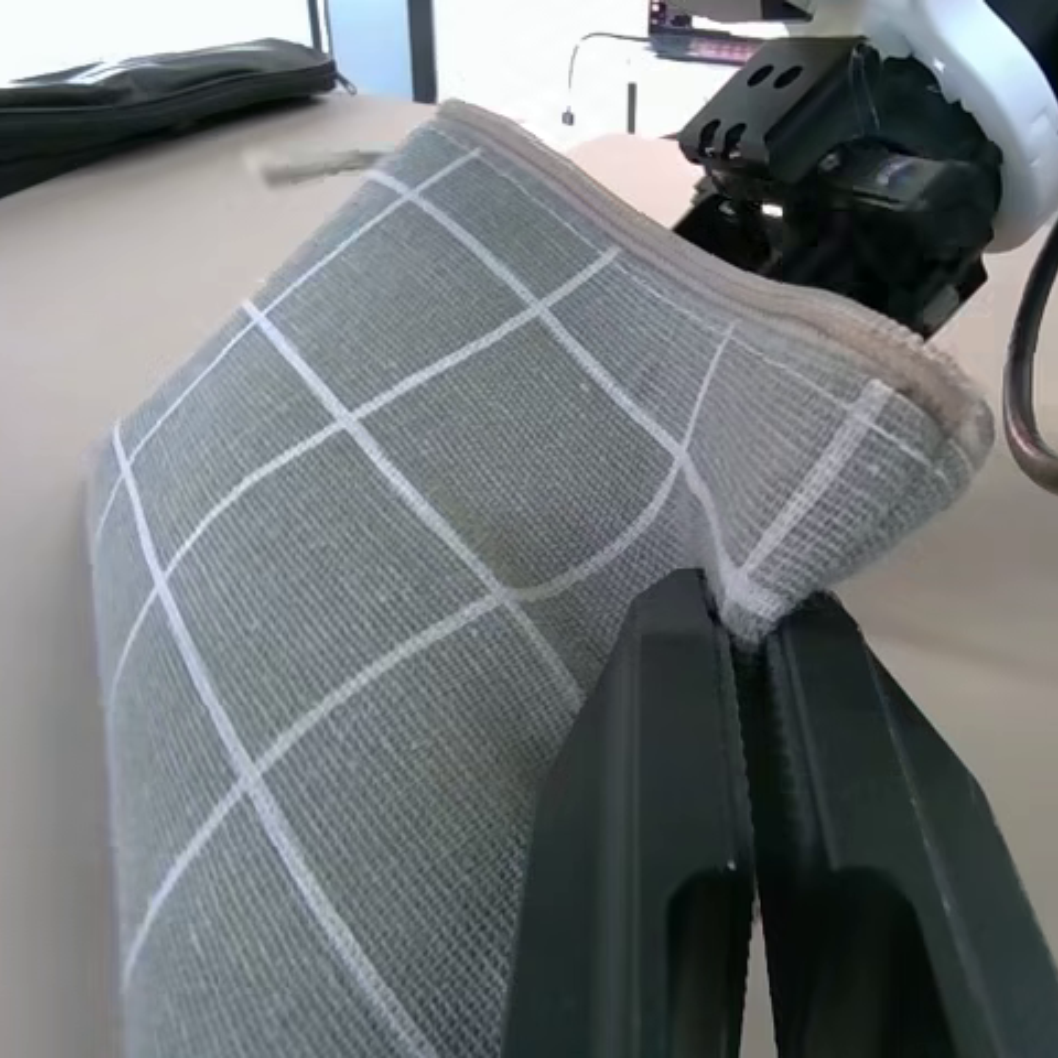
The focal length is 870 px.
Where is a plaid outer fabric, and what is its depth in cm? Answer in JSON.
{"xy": [501, 406], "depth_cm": 12.8}
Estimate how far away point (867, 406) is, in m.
0.078
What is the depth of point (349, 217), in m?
0.172
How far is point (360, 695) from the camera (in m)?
0.101
